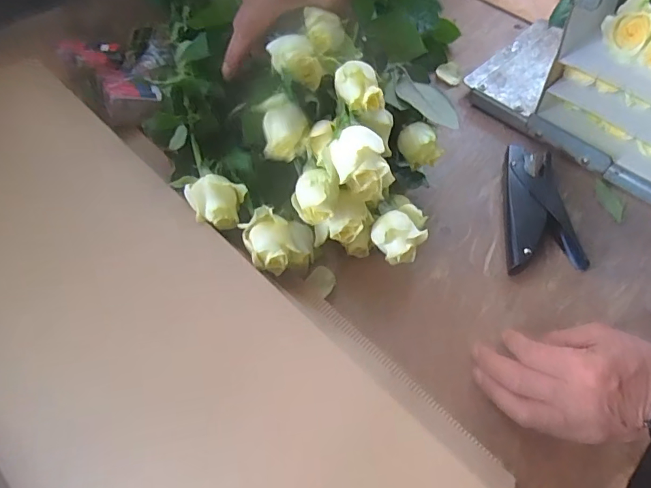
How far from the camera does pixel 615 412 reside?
31.8 centimetres

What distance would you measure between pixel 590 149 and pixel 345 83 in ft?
0.966

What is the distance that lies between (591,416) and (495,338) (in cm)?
9.9

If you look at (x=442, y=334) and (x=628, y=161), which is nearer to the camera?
(x=442, y=334)

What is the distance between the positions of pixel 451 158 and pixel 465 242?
0.115 meters

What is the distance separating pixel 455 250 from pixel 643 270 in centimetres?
18.2

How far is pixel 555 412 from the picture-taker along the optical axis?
1.076 feet

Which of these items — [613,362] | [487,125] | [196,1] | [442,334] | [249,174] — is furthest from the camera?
[196,1]

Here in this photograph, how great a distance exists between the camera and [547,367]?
332 millimetres

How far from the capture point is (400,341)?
1.335 feet

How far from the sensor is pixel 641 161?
1.518 feet

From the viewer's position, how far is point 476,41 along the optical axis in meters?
0.637

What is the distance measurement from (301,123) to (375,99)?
65 millimetres

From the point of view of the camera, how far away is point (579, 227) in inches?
18.22

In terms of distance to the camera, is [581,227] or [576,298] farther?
[581,227]

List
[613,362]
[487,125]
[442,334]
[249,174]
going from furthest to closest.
[487,125]
[249,174]
[442,334]
[613,362]

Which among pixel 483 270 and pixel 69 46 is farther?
pixel 69 46

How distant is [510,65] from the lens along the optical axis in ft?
1.874

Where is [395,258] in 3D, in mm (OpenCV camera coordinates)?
(64, 13, 414)

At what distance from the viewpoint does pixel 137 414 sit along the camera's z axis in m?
0.397

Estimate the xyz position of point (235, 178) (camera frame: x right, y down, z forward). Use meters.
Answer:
(-0.081, -0.060, 0.431)

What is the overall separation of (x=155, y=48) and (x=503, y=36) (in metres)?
0.469

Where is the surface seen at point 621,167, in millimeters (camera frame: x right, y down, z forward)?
(317, -82, 467)
